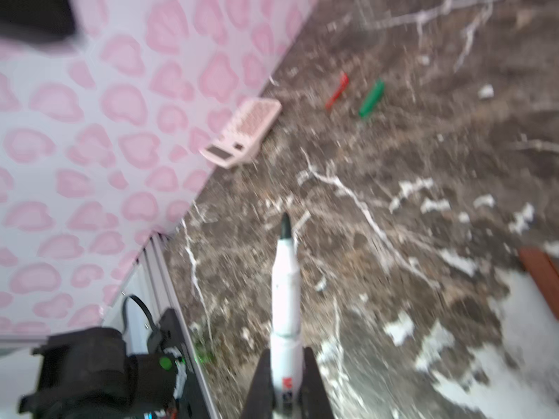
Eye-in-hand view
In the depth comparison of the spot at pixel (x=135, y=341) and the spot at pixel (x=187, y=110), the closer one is the spot at pixel (x=135, y=341).
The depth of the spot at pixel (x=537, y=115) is 183 mm.
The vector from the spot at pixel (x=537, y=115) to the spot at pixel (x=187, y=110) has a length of 522 mm.
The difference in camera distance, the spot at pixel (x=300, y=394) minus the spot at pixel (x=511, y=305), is -85 mm.
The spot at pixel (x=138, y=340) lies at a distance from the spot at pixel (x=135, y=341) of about 7 mm.
